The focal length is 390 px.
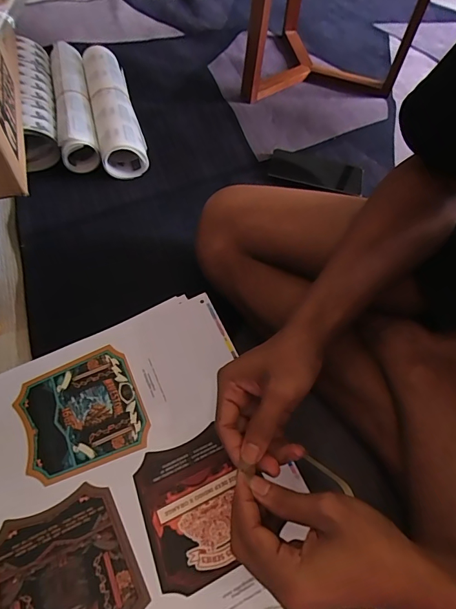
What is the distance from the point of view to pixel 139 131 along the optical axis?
65.8 centimetres

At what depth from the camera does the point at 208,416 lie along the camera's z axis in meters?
0.42

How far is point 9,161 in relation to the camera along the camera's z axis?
1.370 feet

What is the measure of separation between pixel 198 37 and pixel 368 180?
0.62 metres

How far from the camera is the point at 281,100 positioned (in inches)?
31.72

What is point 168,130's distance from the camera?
0.72 meters

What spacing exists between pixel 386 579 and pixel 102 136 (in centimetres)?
66.7

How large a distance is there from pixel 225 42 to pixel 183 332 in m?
0.82

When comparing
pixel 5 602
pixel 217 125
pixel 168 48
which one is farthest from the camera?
pixel 168 48

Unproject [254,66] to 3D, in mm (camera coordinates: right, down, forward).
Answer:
(50, -460, 741)

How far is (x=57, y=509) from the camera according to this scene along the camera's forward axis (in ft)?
1.20

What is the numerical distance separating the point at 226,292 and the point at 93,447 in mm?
226

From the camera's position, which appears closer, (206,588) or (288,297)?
(206,588)

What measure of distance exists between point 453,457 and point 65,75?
857 mm

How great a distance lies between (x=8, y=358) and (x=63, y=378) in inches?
4.48

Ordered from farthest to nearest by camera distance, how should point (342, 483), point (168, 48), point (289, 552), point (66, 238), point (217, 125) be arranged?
point (168, 48) → point (217, 125) → point (66, 238) → point (342, 483) → point (289, 552)

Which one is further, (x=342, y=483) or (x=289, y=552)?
(x=342, y=483)

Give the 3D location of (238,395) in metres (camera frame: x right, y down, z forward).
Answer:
(0.009, 0.076, 0.330)

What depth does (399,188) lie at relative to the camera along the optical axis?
1.251 feet

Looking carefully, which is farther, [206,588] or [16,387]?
[16,387]

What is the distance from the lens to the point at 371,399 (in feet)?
1.36

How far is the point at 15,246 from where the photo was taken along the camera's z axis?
58.6 cm

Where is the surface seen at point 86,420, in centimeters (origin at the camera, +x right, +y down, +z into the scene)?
(-14.6, 12.0, 40.7)
